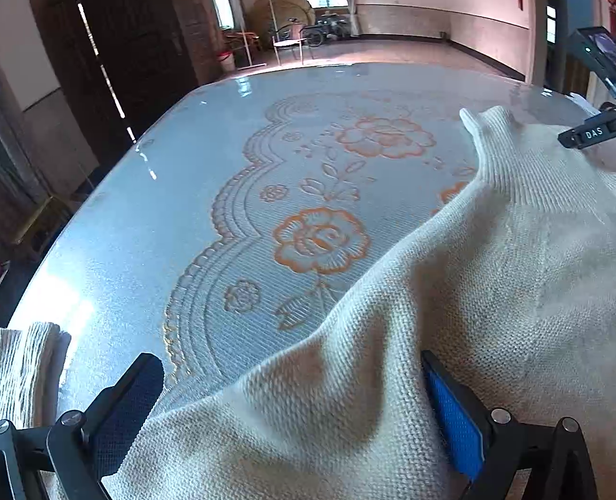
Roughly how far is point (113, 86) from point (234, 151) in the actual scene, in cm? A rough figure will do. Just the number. 311
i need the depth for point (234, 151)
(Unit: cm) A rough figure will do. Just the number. 27
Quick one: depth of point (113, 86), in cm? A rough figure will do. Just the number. 216
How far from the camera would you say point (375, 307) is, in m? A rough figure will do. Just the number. 0.12
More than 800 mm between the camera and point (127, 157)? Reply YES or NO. NO.
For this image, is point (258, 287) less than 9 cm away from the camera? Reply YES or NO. NO.
